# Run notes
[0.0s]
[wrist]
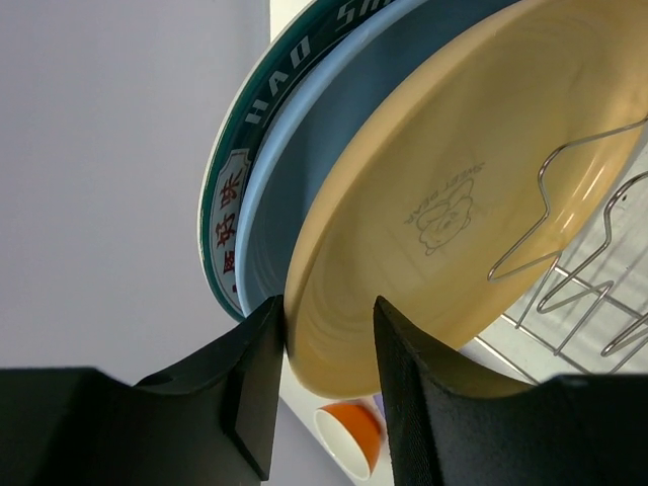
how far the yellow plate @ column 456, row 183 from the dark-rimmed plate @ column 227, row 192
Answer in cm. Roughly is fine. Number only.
9
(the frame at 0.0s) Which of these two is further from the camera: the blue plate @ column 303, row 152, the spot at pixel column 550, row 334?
spot at pixel column 550, row 334
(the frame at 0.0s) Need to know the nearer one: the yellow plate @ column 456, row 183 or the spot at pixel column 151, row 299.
yellow plate @ column 456, row 183
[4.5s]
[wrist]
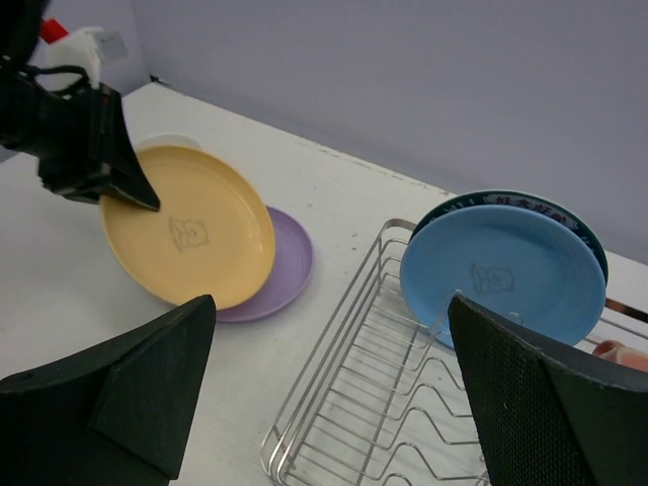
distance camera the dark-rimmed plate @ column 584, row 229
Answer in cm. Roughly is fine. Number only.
35
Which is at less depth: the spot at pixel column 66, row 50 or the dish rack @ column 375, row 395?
spot at pixel column 66, row 50
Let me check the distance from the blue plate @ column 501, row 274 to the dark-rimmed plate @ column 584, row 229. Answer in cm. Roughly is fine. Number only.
9
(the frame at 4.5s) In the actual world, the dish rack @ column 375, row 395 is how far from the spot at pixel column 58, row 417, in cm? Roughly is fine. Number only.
40
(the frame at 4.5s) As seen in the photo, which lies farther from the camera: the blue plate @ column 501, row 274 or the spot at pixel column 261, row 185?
spot at pixel column 261, row 185
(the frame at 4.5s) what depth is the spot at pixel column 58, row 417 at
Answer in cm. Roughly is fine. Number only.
7
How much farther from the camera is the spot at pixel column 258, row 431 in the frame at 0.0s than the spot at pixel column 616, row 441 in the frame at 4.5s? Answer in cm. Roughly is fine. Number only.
3
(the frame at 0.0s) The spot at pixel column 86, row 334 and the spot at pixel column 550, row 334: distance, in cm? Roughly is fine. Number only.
50
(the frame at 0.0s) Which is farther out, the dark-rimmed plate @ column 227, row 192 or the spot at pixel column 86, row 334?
spot at pixel column 86, row 334
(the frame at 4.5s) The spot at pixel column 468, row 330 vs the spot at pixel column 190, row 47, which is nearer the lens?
spot at pixel column 468, row 330
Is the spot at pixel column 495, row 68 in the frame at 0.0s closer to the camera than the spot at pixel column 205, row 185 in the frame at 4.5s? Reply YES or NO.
YES
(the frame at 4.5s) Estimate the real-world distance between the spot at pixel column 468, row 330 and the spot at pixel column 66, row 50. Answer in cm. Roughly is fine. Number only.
41
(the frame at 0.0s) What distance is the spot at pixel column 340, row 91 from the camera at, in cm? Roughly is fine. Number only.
13
